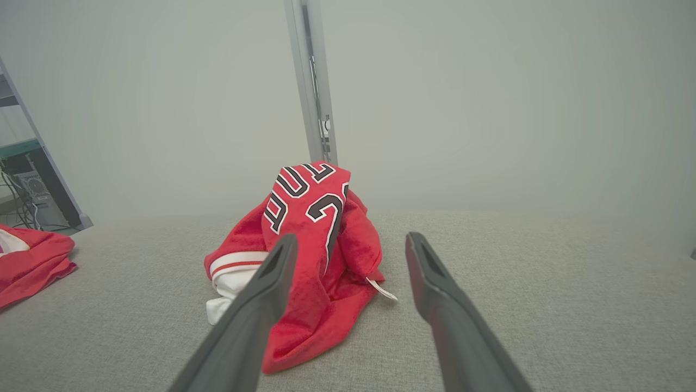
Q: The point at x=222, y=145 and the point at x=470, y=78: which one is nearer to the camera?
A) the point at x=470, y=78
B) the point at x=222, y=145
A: A) the point at x=470, y=78
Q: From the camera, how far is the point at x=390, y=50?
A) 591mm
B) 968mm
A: A) 591mm
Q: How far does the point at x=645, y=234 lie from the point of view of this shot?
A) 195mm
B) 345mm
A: B) 345mm
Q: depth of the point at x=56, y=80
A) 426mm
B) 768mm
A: B) 768mm
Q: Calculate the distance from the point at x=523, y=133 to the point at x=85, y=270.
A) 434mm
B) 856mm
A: B) 856mm
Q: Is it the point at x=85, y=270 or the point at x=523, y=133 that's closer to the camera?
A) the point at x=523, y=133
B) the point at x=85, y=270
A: B) the point at x=85, y=270
